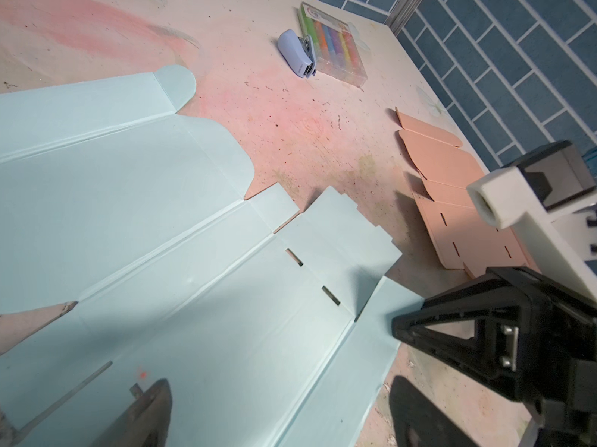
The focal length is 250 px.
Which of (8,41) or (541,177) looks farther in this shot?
(8,41)

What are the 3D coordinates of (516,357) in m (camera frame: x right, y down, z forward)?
(0.133, 0.077, 0.160)

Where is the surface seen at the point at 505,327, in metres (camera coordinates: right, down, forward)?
(0.129, 0.062, 0.163)

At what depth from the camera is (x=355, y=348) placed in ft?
0.660

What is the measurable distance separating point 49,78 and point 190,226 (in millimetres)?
163

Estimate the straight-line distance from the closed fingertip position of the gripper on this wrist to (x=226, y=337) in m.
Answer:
0.097

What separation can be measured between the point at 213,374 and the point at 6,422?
10.3 cm

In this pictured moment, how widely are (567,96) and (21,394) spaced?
83.3 centimetres

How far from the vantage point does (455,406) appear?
247 mm

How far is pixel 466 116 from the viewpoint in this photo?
26.14 inches

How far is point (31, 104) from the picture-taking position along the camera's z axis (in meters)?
0.183

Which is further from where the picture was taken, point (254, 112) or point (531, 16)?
point (531, 16)

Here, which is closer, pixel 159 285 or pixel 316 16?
pixel 159 285

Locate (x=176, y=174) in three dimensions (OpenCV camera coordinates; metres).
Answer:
(-0.107, -0.039, 0.215)

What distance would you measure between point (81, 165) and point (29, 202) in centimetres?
4.1

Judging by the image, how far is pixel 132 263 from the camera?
0.545ft

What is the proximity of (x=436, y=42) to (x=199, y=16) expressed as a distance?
0.613 metres

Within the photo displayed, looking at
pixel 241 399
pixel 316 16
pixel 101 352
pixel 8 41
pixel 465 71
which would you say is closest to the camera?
pixel 101 352

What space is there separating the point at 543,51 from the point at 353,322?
66.5 cm

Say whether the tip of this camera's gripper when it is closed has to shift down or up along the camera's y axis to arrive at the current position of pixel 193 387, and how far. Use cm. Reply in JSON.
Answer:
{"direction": "down", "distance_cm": 4.1}

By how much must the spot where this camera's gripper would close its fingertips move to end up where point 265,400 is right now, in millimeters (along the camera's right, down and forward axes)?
(-14, 55, 73)

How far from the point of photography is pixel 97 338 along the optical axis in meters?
0.138

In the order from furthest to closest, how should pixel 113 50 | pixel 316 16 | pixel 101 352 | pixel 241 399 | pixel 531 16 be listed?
1. pixel 531 16
2. pixel 316 16
3. pixel 113 50
4. pixel 241 399
5. pixel 101 352

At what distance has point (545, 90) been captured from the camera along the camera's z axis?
0.559 meters

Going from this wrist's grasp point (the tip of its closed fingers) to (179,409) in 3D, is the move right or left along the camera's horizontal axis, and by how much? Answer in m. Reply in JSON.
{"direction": "left", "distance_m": 0.065}

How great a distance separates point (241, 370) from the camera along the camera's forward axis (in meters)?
0.168

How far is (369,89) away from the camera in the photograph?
1.570 feet
